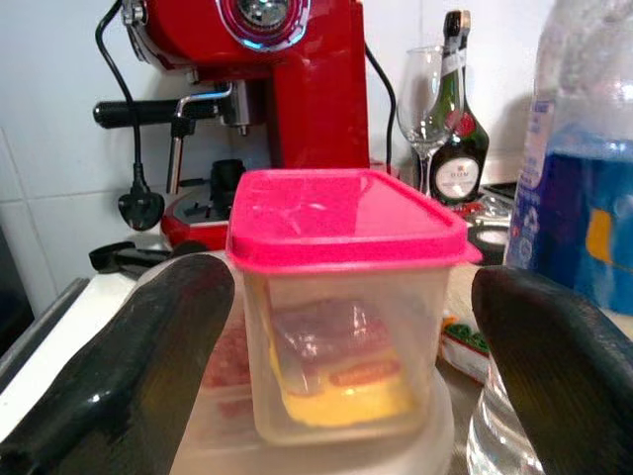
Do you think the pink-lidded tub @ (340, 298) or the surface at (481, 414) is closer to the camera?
pink-lidded tub @ (340, 298)

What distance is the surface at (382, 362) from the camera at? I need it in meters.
0.128

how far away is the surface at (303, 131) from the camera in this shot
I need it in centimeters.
37.9

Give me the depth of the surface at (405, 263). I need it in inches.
4.1

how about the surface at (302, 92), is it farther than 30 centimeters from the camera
yes

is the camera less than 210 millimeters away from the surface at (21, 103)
no

